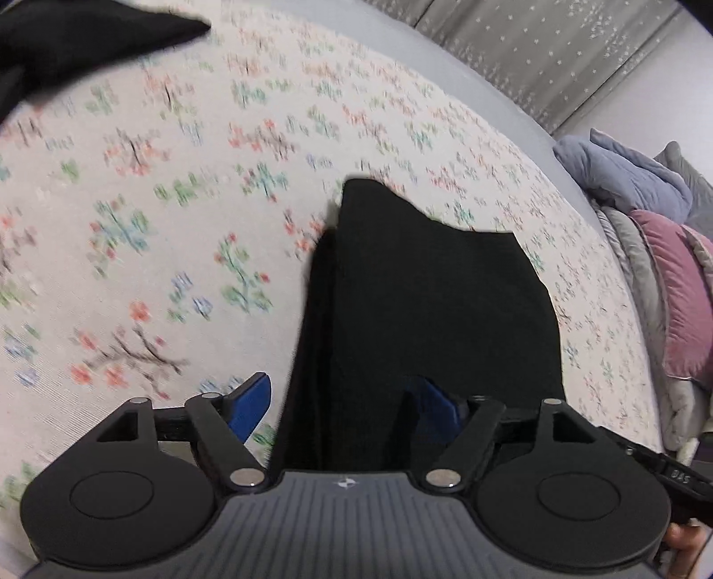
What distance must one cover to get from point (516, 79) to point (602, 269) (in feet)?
6.335

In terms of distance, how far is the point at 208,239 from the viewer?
0.179m

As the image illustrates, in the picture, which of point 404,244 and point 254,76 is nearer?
point 404,244

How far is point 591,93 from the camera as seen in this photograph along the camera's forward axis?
4.880 ft

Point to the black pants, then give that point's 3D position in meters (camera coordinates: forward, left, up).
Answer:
(428, 307), at (0.220, -0.055, -0.001)

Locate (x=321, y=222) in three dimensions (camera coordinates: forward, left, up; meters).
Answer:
(0.225, 0.017, 0.057)

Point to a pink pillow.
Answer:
(677, 285)

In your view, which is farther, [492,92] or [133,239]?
[492,92]

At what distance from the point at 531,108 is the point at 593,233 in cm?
178.9

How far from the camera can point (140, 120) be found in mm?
190

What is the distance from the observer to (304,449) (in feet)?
0.484

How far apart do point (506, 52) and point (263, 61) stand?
2.180 metres

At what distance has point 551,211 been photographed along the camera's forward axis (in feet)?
1.641

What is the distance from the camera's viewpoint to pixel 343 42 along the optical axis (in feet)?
1.436

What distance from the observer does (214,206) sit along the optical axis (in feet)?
0.625

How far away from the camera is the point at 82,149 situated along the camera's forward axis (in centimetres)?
15.6

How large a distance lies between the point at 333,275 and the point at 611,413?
41.8 centimetres

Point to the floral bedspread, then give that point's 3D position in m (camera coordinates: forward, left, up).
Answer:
(133, 223), at (0.159, 0.122, 0.048)

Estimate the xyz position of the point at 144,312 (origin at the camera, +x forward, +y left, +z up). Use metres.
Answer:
(0.144, 0.100, -0.003)
